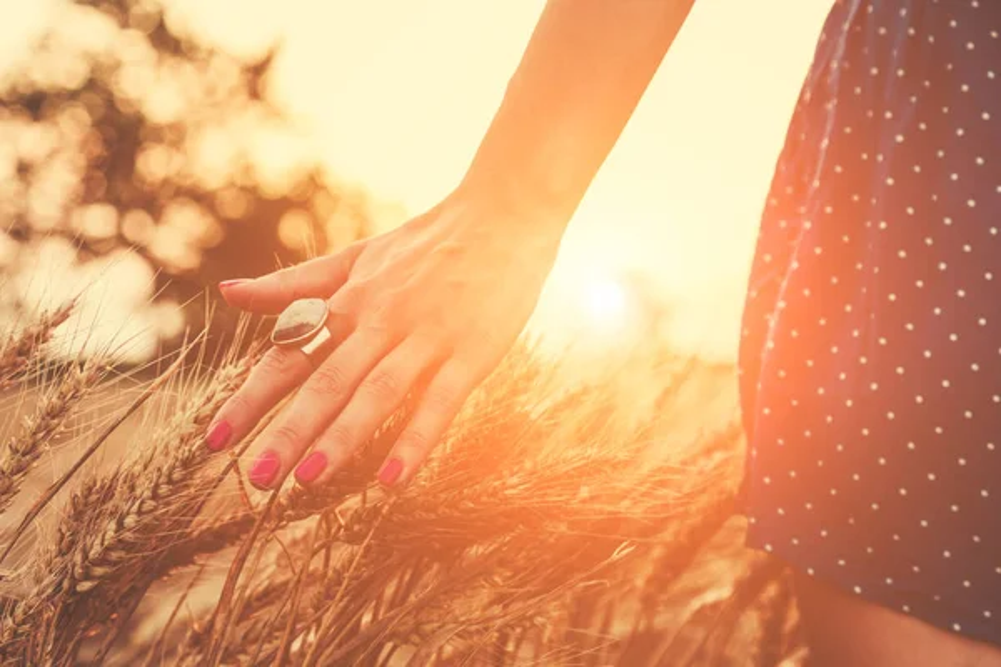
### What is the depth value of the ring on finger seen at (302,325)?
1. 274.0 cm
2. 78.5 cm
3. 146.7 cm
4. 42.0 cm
4

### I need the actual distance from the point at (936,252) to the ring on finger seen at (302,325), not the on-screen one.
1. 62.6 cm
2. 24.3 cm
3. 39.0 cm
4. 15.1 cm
2

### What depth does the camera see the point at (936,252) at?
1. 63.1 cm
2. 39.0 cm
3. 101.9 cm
2

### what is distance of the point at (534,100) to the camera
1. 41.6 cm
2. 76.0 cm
1

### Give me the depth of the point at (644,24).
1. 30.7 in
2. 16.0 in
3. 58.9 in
2

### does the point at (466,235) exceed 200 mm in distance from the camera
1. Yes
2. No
1

